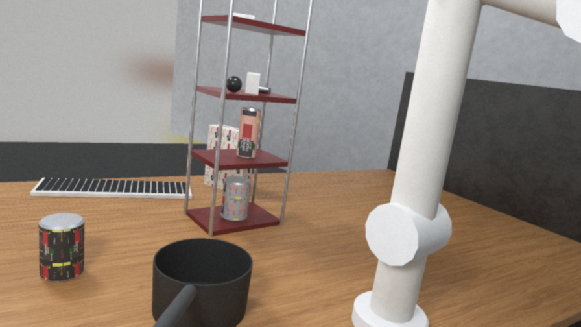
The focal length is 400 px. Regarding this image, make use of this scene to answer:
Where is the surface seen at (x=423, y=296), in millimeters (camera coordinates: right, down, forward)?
(287, 286, 865)

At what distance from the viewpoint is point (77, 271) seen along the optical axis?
75.5 centimetres

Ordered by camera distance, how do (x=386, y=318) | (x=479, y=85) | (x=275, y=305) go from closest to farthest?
(x=386, y=318)
(x=275, y=305)
(x=479, y=85)

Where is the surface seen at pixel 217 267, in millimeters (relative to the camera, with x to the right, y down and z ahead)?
(-144, 205, 791)

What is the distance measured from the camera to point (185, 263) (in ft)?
2.540

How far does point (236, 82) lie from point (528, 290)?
0.854 m

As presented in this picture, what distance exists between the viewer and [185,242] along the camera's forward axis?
0.764m

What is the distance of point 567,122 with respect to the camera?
1.361 meters

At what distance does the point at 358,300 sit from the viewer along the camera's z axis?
2.463 feet

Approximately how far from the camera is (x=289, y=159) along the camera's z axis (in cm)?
109.5

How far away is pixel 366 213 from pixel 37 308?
950mm

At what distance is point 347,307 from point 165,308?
34.7 centimetres

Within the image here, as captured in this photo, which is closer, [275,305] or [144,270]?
[275,305]

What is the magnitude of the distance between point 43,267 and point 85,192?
455mm

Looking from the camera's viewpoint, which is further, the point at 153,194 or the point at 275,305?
the point at 153,194

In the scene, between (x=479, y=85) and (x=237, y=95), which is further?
(x=479, y=85)

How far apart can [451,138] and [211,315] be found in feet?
1.553

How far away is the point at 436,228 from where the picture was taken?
65.9cm

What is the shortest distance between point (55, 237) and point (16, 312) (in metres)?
0.129

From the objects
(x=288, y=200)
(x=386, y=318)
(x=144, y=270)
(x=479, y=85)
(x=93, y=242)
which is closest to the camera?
(x=386, y=318)

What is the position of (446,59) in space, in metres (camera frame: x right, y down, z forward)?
(0.231, -0.154, 0.595)

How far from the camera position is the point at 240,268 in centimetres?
76.2

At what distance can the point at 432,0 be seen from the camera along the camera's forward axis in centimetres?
60.4
